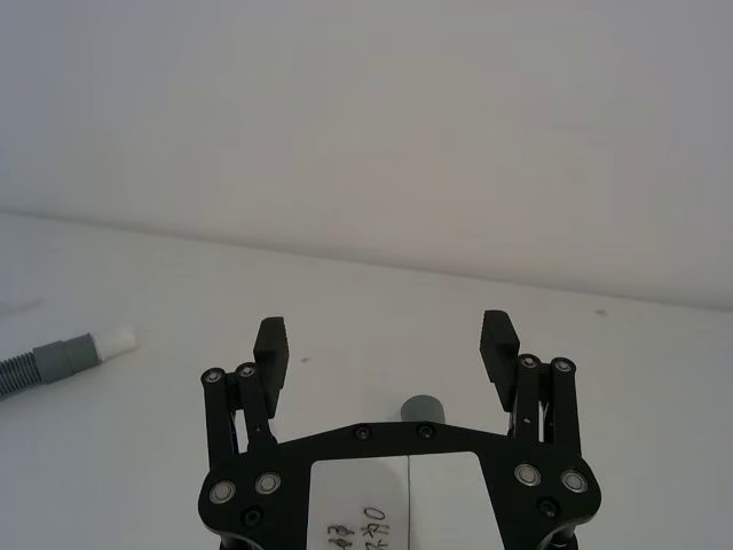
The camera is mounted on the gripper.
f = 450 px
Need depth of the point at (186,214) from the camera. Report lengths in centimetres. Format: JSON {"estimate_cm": 58.5}
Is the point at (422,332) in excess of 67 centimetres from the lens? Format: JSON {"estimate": false}
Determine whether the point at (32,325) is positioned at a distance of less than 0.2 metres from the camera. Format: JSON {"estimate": false}
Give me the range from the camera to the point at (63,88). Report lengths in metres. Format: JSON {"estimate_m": 0.521}
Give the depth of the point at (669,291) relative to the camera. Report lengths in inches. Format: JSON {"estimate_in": 20.5}
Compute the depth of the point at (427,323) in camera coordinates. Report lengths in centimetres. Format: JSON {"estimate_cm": 45.2}
